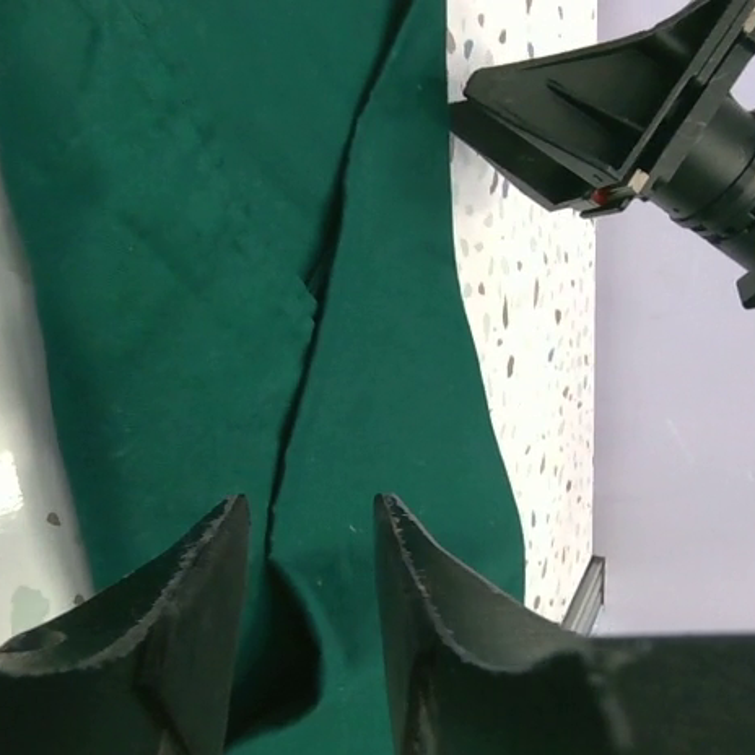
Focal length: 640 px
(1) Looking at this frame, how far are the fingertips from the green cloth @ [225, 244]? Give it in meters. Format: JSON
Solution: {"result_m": 0.096}
